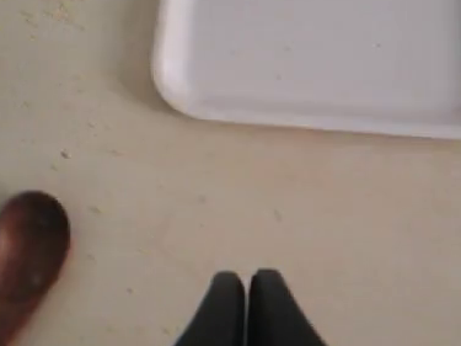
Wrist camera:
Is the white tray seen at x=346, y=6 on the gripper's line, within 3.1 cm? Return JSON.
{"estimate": false}

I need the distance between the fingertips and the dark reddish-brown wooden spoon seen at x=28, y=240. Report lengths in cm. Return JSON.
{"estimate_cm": 20.3}

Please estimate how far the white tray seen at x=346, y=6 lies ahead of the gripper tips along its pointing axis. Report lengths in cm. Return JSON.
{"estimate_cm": 26.6}

